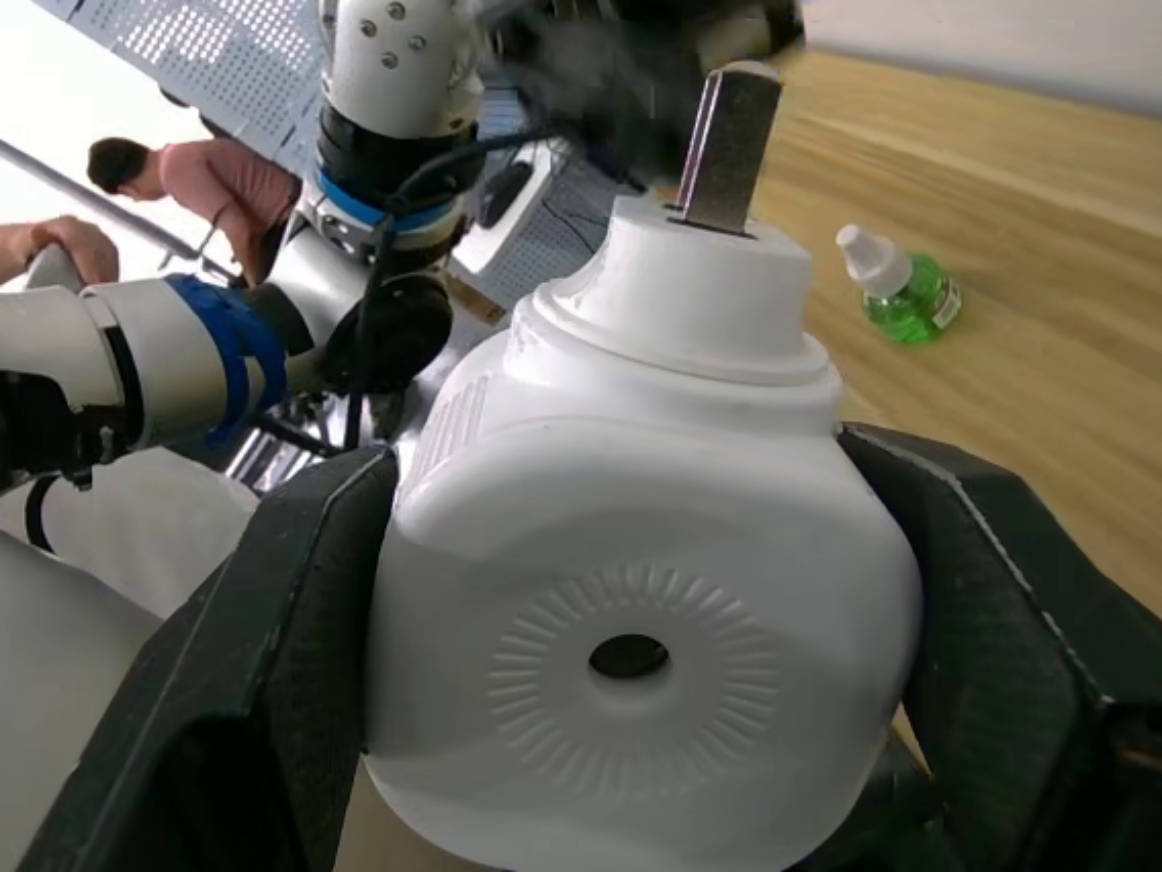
**Hey, how wide's the green bottle? Answer in cm.**
about 3.7 centimeters

**Okay, and how long is the small white cap? Answer in cm.**
about 4.3 centimeters

**how long is the green bottle
Answer in cm.**
about 7.6 centimeters

**open gripper how much for the small white cap? Answer in cm.**
about 2.5 centimeters

**distance camera the small white cap
Answer in cm.**
about 40.5 centimeters

